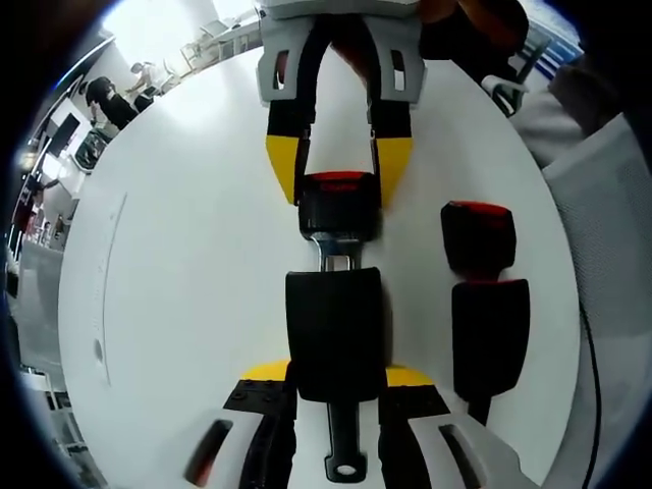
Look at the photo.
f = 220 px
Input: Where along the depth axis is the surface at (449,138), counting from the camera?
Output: 0.164 m.
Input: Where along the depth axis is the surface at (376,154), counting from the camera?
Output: 0.118 m.
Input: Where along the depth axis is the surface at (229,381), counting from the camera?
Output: 0.129 m.
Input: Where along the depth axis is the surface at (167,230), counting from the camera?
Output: 0.171 m.
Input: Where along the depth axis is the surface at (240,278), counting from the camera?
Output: 0.149 m.
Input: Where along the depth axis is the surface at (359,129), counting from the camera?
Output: 0.174 m.
